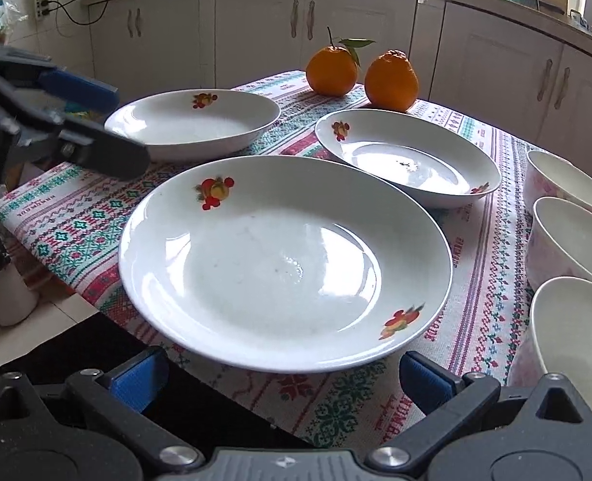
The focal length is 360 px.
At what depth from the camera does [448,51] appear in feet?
3.02

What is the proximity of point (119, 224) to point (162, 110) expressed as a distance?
209 mm

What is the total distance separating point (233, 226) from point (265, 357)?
0.358ft

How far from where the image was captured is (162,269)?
186 mm

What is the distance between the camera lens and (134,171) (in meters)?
0.14

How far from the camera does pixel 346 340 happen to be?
6.54 inches

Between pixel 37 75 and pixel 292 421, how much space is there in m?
0.24

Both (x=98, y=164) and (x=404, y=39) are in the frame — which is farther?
(x=404, y=39)

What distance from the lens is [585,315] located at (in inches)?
5.74

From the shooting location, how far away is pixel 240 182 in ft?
0.83

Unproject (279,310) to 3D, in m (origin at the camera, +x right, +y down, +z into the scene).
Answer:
(-0.009, 0.036, 0.182)

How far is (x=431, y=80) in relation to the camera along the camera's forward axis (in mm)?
1001

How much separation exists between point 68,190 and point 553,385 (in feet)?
1.15

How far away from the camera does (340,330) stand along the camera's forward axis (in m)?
0.17

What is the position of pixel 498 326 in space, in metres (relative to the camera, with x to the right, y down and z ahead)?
(0.124, 0.050, 0.191)

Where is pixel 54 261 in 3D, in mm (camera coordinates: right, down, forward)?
(-161, 11, 202)

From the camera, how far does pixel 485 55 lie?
0.87 metres

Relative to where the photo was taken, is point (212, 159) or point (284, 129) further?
point (284, 129)

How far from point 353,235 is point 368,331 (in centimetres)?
8.0

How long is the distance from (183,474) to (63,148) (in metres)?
0.12

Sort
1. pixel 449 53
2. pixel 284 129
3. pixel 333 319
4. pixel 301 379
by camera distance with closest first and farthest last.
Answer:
pixel 301 379
pixel 333 319
pixel 284 129
pixel 449 53

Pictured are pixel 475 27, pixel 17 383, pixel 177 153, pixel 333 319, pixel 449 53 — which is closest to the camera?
pixel 17 383

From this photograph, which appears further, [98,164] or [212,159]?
[212,159]
